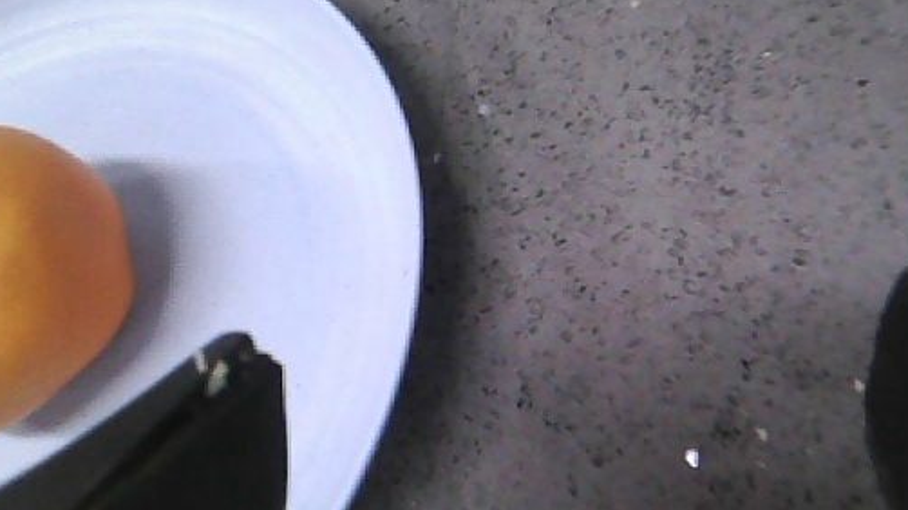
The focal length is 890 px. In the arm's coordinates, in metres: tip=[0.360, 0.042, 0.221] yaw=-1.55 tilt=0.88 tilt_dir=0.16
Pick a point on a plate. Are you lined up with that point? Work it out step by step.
Plate: pixel (237, 113)
Going straight down, the gripper lands at: (650, 499)
Gap right in the image: about -0.114 m
Gap up in the image: about 0.110 m
Image right, in the arm's axes = (cos(yaw), sin(yaw)) = (cos(-1.55), sin(-1.55)) = (0.021, -1.000)
Image up, in the arm's axes = (-sin(yaw), cos(yaw)) = (1.000, 0.021)
Move = gap right * image right + gap up * image up = -0.114 * (0.021, -1.000) + 0.110 * (1.000, 0.021) = (0.108, 0.116) m
New position = tip + move = (0.360, 0.042) + (0.108, 0.116) = (0.468, 0.158) m
Length of the move = sqrt(0.108^2 + 0.116^2) = 0.158 m
Lined up (within 0.02 m)? 0.158 >= 0.02, so no
